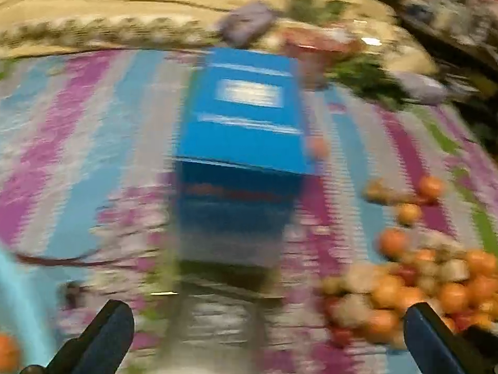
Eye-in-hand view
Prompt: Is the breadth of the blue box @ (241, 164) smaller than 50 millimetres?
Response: no

